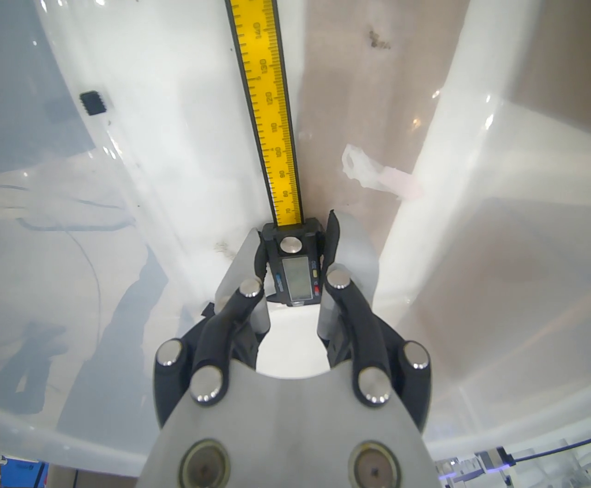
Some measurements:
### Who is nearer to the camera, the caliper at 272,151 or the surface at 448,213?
caliper at 272,151

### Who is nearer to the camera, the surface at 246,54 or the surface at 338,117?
surface at 246,54

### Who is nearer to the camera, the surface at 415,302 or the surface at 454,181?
surface at 454,181

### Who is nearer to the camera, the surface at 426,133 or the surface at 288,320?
surface at 426,133

